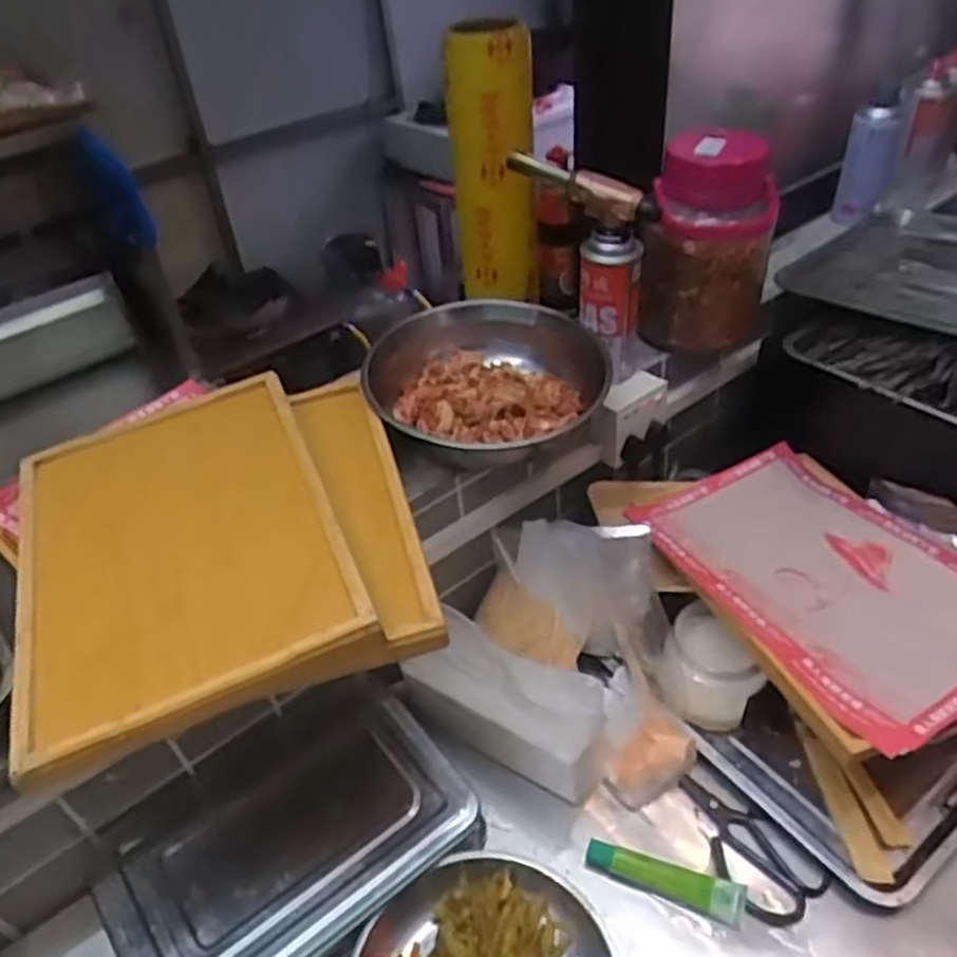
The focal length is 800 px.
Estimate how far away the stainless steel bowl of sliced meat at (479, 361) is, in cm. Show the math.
Edge pixels: (361, 381), (612, 381)
Physical size ≈ 28.6 cm
Size in pixels = 612 − 361 = 251 px
Depth = focal length × physical size / size in pixels = 800 × 28.6 / 251 = 91.2 cm
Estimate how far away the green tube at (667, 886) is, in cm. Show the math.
Edge pixels: (585, 855), (744, 908)
Physical size ≈ 15.7 cm
Size in pixels = √((744 − 585)² + (908 − 855)²) = 168 px
Depth = focal length × physical size / size in pixels = 800 × 15.7 / 168 = 74.8 cm
